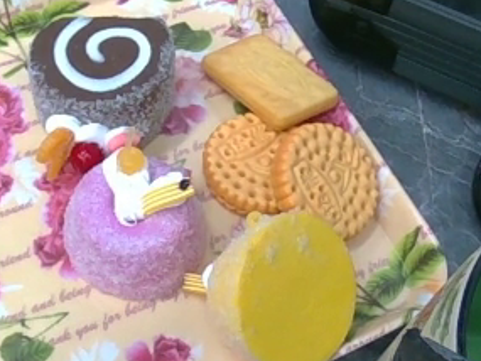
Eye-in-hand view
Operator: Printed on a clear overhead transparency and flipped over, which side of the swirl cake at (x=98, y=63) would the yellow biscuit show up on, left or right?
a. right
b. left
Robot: b
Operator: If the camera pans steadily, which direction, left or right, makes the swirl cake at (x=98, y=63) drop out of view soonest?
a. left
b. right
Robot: b
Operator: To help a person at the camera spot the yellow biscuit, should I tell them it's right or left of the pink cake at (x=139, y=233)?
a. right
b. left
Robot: a
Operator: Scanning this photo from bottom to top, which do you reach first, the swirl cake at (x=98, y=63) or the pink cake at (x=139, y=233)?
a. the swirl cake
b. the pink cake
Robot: b
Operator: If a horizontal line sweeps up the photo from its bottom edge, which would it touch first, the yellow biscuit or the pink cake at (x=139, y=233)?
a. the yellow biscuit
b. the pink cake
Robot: a
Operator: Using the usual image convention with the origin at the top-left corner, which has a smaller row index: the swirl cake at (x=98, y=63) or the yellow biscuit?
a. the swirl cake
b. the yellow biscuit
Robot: a
